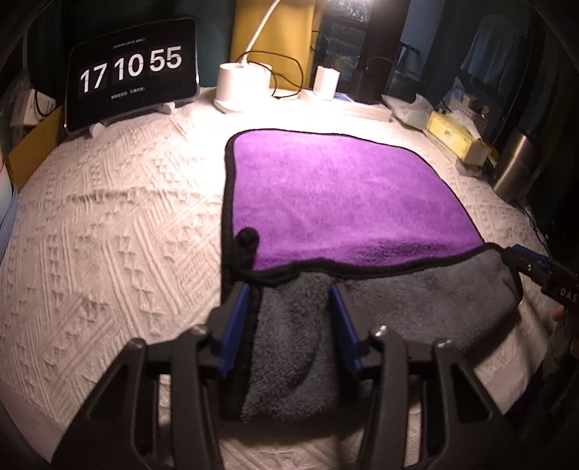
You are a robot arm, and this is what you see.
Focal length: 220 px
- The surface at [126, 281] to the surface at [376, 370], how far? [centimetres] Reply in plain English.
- The vector from the surface at [126, 281] to the surface at [376, 370] has a length of 15 centimetres.
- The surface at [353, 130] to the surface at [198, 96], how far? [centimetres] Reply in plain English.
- The vector from the surface at [353, 130] to the surface at [198, 96] has a length of 29 centimetres.
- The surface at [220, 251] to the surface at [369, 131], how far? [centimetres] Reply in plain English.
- The vector from the surface at [220, 251] to the surface at [369, 131] has a length of 32 centimetres.
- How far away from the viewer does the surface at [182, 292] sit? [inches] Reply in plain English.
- In this image, the depth of the surface at [182, 292] is roughly 5 inches.
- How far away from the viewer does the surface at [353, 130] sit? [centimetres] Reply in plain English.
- The camera sees the surface at [353, 130] at a depth of 32 centimetres.
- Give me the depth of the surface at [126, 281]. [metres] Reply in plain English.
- The surface at [126, 281] lies at roughly 0.12 metres from the camera.
